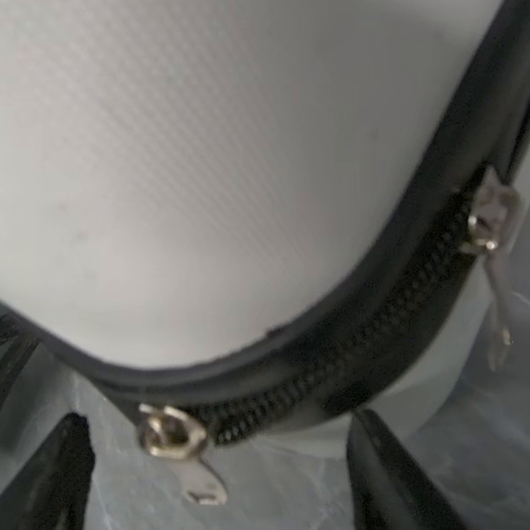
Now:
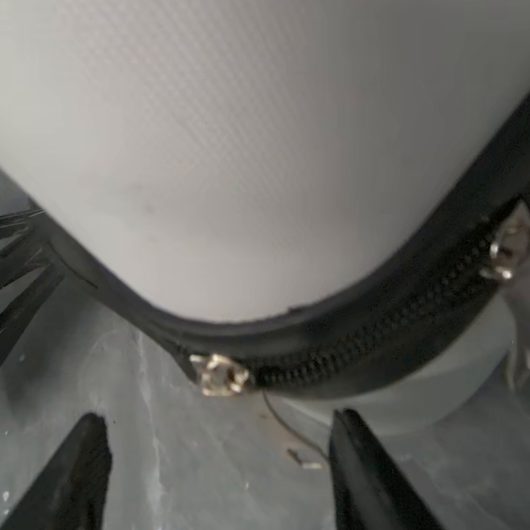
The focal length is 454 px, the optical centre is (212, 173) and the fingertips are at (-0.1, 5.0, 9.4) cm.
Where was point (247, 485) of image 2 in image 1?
out of view
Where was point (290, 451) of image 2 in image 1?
[259, 488]
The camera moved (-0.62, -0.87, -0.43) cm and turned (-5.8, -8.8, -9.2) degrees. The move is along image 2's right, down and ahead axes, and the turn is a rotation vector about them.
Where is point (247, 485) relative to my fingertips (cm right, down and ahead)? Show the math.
Same point in image 1: out of view, so can't triangulate
Estimated depth ≈ 18.2 cm
Right of the camera ≈ 1.4 cm
Down from the camera ≈ 11.8 cm
Offset = (right, down, depth) − fingertips = (1.4, 11.8, 18.2) − (-0.1, 5.0, 9.4) = (1.5, 6.8, 8.8) cm
Between the fingers? no
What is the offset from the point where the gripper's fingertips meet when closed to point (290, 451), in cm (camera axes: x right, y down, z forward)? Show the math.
Same point in image 1: (259, 488)
Lens distortion: small, but non-square pixels can throw off triangulation
Estimated depth ≈ 17.5 cm
Right of the camera ≈ 3.0 cm
Down from the camera ≈ 10.1 cm
Offset = (right, down, depth) − fingertips = (3.0, 10.1, 17.5) − (-0.1, 5.0, 9.4) = (3.1, 5.1, 8.1) cm
Between the fingers? no
